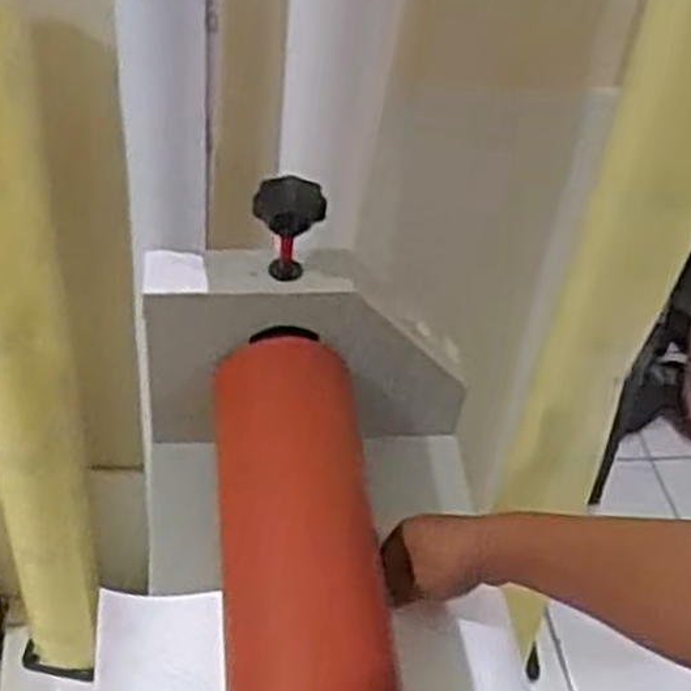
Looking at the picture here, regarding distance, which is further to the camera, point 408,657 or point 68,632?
point 68,632

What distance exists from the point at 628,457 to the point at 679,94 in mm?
1225

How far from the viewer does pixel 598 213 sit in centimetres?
128.5

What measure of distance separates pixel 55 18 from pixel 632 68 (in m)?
0.625

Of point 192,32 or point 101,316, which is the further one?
point 101,316

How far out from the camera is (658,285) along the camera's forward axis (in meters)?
1.274

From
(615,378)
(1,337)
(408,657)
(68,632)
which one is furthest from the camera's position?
(68,632)

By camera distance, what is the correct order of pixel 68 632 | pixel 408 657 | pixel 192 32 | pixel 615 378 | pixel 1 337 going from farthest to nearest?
pixel 68 632
pixel 615 378
pixel 1 337
pixel 192 32
pixel 408 657

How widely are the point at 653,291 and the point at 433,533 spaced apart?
0.578 metres

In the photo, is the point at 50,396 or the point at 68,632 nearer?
the point at 50,396

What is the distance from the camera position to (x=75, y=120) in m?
1.165

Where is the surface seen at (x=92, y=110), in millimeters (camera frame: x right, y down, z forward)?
(-282, -261, 1145)

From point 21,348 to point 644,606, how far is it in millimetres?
771

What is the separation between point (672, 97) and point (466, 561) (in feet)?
2.020

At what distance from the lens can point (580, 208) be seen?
130.3 cm

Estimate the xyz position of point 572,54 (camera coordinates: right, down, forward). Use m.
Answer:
(0.299, -0.385, 1.436)

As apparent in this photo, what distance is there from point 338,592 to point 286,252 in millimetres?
297

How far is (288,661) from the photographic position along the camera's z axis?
33.69 inches

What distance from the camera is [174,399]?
986 millimetres

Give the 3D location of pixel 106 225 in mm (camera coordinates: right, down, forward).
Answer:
(-289, -145, 1236)

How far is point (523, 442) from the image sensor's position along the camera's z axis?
4.749 feet

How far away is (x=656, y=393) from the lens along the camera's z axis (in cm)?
224.9

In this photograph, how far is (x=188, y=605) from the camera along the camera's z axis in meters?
0.845
